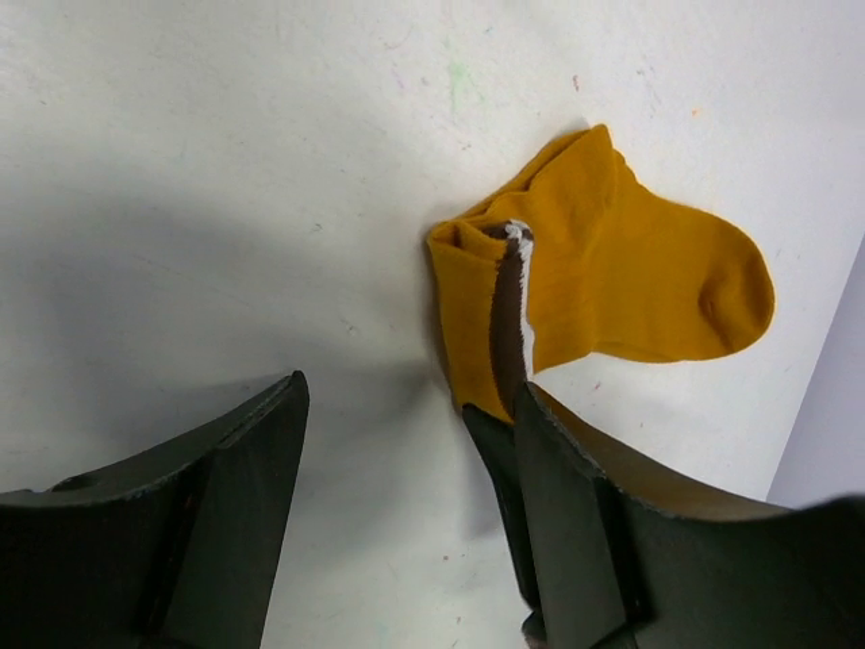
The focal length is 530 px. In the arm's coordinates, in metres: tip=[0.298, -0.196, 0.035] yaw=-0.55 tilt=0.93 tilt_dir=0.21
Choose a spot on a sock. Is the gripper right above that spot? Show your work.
Sock: pixel (575, 264)
Where the gripper would land: (355, 365)
Offset right in the picture ~ 0.096 m
Offset up in the picture ~ 0.023 m
Picture right, in the arm's axes = (cos(yaw), sin(yaw)) = (cos(-0.55), sin(-0.55)) = (0.853, -0.523)
Picture up, in the arm's axes = (-sin(yaw), cos(yaw)) = (0.523, 0.853)
Move = offset right * picture right + offset up * picture up = 0.096 * (0.853, -0.523) + 0.023 * (0.523, 0.853) = (0.094, -0.031) m
Goal = tip + move = (0.298, -0.196) + (0.094, -0.031) = (0.392, -0.227) m
Length of the move = sqrt(0.094**2 + (-0.031)**2) = 0.099 m
Lined up (within 0.02 m)? 0.099 >= 0.02, so no
